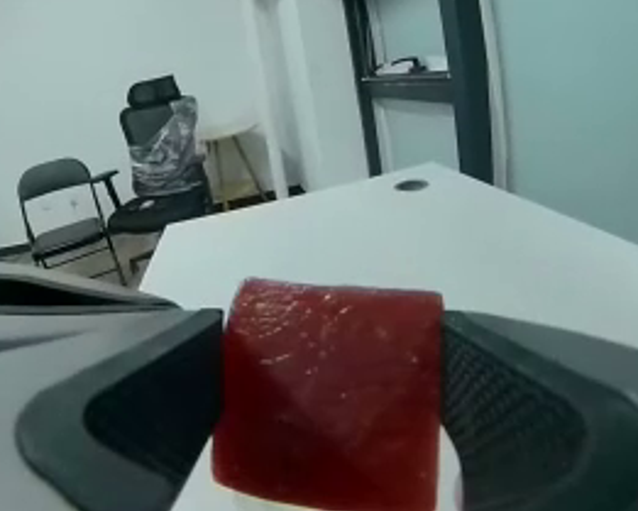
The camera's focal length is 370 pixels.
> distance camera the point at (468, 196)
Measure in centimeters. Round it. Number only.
60
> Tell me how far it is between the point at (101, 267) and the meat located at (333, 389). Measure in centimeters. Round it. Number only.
262
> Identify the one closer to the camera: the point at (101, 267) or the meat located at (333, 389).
meat located at (333, 389)
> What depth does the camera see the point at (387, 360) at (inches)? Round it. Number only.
4
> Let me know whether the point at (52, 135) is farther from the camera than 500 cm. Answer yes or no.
no
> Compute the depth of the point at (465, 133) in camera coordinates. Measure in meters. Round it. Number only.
1.03
